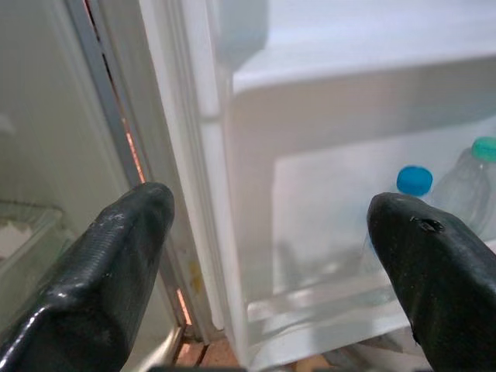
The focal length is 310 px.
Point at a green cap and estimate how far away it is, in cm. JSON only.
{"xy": [484, 145], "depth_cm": 32.8}
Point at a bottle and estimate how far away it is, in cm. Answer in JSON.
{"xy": [463, 191], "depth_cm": 35.8}
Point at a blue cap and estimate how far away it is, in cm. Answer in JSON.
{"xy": [414, 181], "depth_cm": 29.6}
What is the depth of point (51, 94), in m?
0.26
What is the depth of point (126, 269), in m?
0.07
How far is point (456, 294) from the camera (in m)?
0.06
